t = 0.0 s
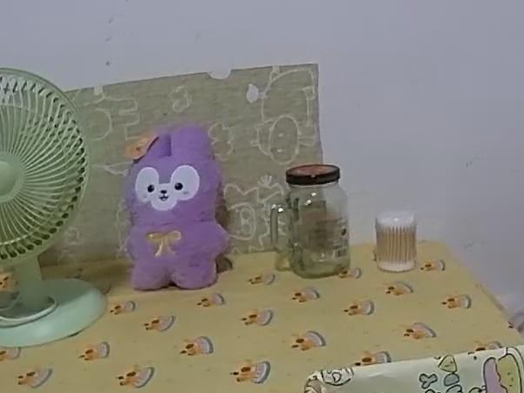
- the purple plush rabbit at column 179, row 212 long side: 9.0 in
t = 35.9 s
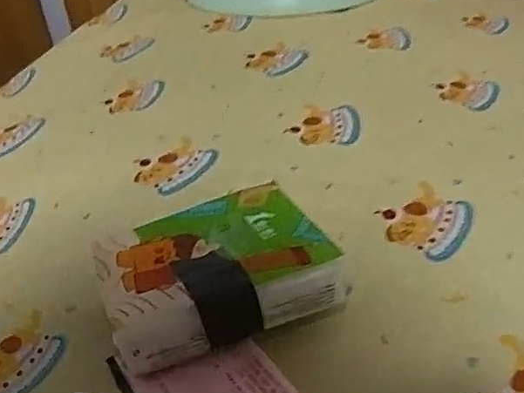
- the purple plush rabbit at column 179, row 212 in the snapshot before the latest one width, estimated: 5.3 in
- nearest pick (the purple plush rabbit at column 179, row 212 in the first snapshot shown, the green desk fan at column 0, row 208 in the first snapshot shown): the green desk fan
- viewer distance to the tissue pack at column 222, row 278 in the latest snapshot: 6.1 in
